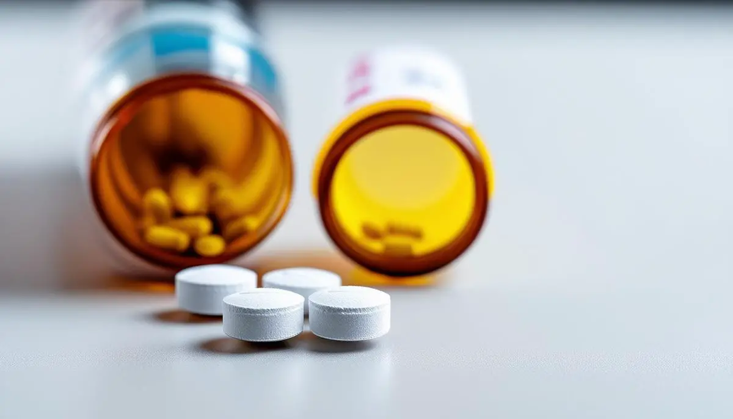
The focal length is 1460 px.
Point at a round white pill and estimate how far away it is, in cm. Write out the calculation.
Location: (211, 286)
Endpoints: (176, 296), (256, 274)
Size in pixels = sqrt((256 - 176)^2 + (296 - 274)^2) = 83 px
Actual size: about 1.3 cm
Depth = focal length * actual size / size in pixels = 1460 * 1.3 / 83 = 22.9 cm
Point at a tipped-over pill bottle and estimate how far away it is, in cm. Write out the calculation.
Location: (403, 165)
Endpoints: (401, 275), (405, 46)
Size in pixels = sqrt((405 - 401)^2 + (275 - 46)^2) = 229 px
Actual size: about 3.9 cm
Depth = focal length * actual size / size in pixels = 1460 * 3.9 / 229 = 24.9 cm
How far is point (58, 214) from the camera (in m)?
0.273
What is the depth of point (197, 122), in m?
0.271
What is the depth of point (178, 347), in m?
0.212
